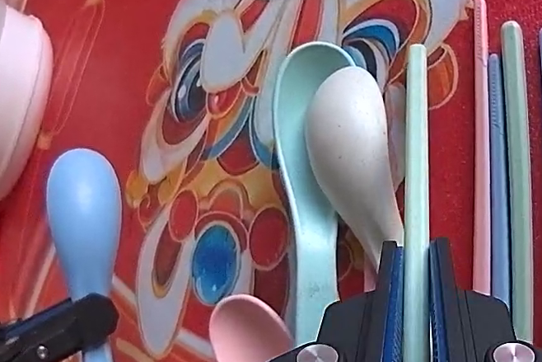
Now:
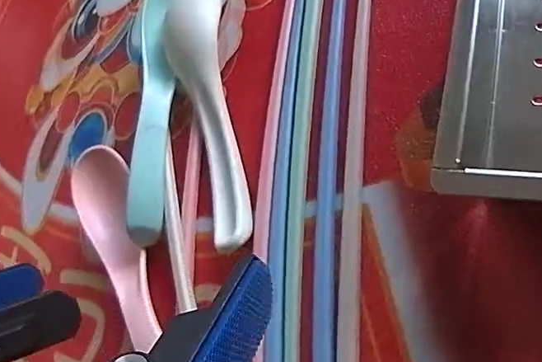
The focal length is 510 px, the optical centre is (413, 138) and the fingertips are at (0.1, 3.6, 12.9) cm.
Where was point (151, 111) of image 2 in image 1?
[313, 264]
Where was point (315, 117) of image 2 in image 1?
[539, 283]
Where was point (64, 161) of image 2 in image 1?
[188, 280]
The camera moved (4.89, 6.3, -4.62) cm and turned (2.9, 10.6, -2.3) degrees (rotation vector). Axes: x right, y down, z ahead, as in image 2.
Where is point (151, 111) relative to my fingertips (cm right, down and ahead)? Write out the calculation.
In image 1: (313, 264)
Lens distortion: noticeable, but triangulation still works here
With the camera's turn undone = (313, 264) rotated by (-2.9, -10.6, 2.3) degrees = (202, 294)
Parallax in y = 294 - 111 = 183 px
Pixels from centre = 294 - 138 = 156 px
Depth = (focal length * move down - pixels from centre * move ahead) / parallax = (510 * 6.3 - 156 * (-4.62)) / 183 = (3213 - (-720.72)) / 183 = 3933.72 / 183 = 21.5 cm
Right of the camera ~ -12.2 cm
Down from the camera ~ -1.2 cm
Offset = (right, down, depth) - fingertips = (-12.2, -1.2, 21.5) - (0.1, 3.6, 12.9) = (-12.3, -4.8, 8.6) cm
Between the fingers? no
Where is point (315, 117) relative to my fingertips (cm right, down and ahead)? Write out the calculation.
In image 1: (539, 283)
Lens distortion: small
With the camera's turn undone = (539, 283) rotated by (-2.9, -10.6, 2.3) degrees = (437, 310)
Parallax in y = 310 - 117 = 193 px
Pixels from centre = 310 - 138 = 172 px
Depth = (focal length * move down - pixels from centre * move ahead) / parallax = (510 * 6.3 - 172 * (-4.62)) / 193 = (3213 - (-794.64)) / 193 = 4007.64 / 193 = 20.8 cm
Right of the camera = (x - centre x) * depth / focal length = (315 - 413) * 20.8 / 510 = -4.0 cm
Down from the camera = (y - centre y) * depth / focal length = (117 - 138) * 20.8 / 510 = -0.9 cm
Offset = (right, down, depth) - fingertips = (-4.0, -0.9, 20.8) - (0.1, 3.6, 12.9) = (-4.1, -4.5, 7.9) cm
Between the fingers? no
